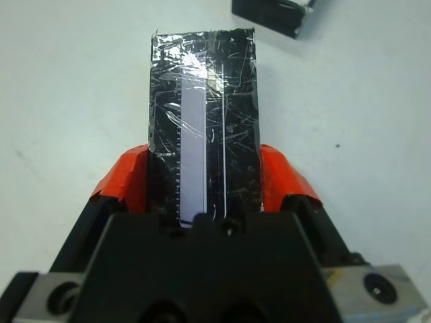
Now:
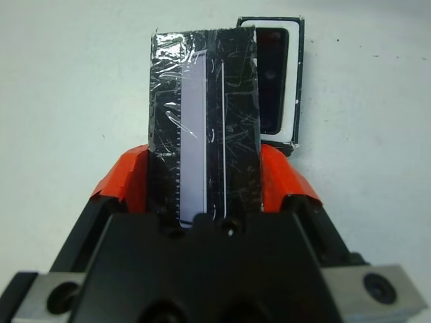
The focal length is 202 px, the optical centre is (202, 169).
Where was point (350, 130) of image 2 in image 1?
[364, 32]
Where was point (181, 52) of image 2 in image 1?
moved
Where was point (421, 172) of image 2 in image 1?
[411, 88]
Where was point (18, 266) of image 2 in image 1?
[15, 66]
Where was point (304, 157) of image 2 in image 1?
[311, 41]
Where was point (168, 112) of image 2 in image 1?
moved
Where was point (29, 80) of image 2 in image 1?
out of view
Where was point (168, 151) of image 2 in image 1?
moved
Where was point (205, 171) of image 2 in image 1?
moved
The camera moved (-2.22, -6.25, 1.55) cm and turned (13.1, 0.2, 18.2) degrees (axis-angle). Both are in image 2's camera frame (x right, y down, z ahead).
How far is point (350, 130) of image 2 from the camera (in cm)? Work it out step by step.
Match in image 1: (364, 32)
Lens distortion: too large to triangulate
Estimated depth: about 13.7 cm
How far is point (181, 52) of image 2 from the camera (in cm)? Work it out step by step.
Match in image 1: it moved, so can't triangulate
Estimated depth: about 11.5 cm
